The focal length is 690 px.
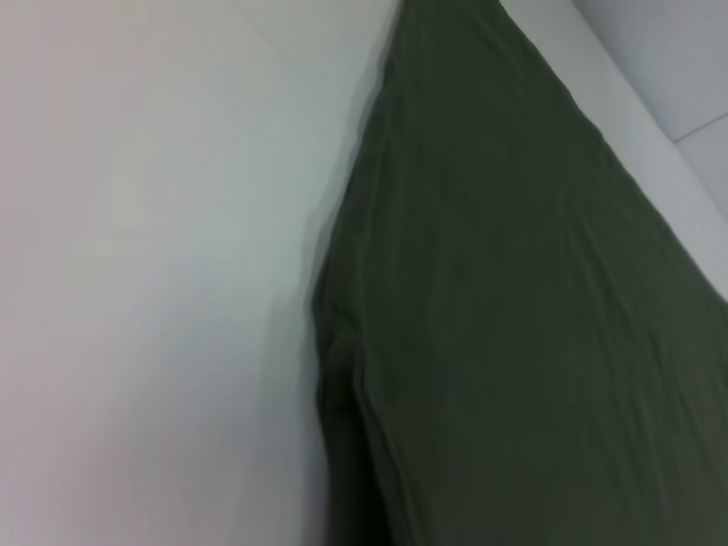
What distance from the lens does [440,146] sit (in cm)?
36.2

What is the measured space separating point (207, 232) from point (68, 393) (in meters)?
0.071

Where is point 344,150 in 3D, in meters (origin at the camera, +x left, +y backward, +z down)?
(0.005, -0.295, -0.054)

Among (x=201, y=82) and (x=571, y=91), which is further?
(x=571, y=91)

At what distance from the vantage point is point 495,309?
0.330 m

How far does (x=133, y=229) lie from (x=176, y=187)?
0.081 feet

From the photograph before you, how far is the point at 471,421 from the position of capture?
27.2cm

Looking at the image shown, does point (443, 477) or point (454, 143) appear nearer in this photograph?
point (443, 477)

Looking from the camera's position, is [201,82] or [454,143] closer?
[201,82]

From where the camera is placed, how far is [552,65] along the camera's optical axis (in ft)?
1.946

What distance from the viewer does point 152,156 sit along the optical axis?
0.691 feet

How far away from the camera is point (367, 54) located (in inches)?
13.76

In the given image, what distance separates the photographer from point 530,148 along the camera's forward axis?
464 millimetres

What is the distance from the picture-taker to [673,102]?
84.6 centimetres

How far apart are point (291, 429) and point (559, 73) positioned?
1.610ft

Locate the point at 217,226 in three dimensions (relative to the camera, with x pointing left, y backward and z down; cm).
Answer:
(4.4, -21.8, -1.6)

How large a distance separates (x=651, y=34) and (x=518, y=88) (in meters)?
0.401

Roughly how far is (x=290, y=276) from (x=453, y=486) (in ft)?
0.306

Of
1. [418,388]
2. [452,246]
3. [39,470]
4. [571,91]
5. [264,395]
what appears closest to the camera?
[39,470]

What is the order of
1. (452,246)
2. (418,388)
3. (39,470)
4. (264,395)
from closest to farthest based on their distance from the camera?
(39,470)
(264,395)
(418,388)
(452,246)

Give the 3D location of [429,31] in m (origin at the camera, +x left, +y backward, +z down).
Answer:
(-0.044, -0.419, -0.147)

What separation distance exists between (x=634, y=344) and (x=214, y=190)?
0.329 m

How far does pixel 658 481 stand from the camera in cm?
38.4
